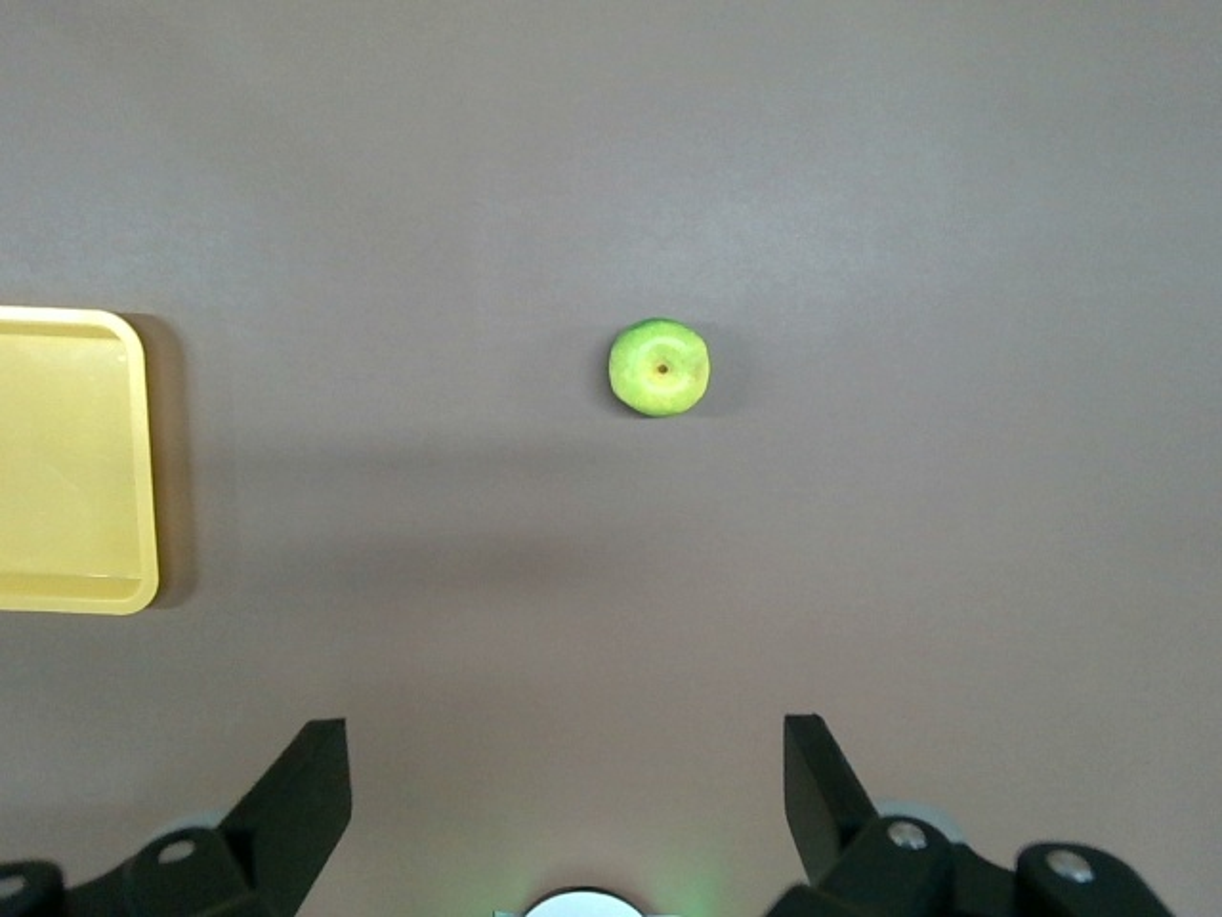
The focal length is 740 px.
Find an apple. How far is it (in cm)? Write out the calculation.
Pixel: (659, 358)
Edges: (610, 366), (709, 366)
Apparent size = 709 - 610 = 99 px
Physical size ≈ 7.6 cm
Depth = focal length * physical size / apparent size = 740 * 7.6 / 99 = 56.8 cm
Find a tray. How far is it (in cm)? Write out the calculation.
Pixel: (79, 530)
Edges: (79, 310), (79, 612)
Apparent size = 612 - 310 = 302 px
Physical size ≈ 26.3 cm
Depth = focal length * physical size / apparent size = 740 * 26.3 / 302 = 64.4 cm
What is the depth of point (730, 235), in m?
0.609
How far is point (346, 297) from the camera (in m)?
0.625
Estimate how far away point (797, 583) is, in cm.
66.0
